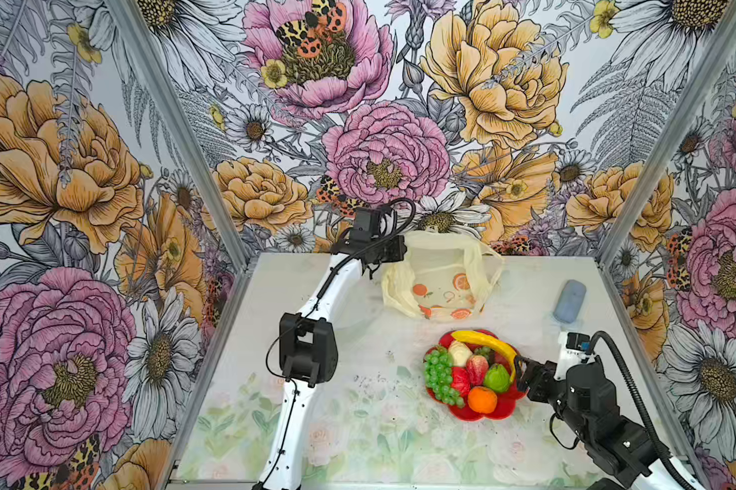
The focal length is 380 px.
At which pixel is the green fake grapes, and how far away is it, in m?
(438, 364), 0.889 m
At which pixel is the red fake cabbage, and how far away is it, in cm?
(460, 381), 89.4 cm
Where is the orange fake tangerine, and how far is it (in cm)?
(481, 399), 87.1 cm
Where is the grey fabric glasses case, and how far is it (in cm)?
(568, 306), 111.1 cm
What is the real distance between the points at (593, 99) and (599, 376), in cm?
68.0
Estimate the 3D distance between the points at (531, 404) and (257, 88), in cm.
98.5
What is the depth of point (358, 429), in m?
0.88
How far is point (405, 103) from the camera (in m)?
0.90
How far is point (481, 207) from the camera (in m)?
1.13
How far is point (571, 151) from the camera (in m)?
1.00
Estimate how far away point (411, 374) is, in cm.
97.6
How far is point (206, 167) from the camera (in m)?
1.01
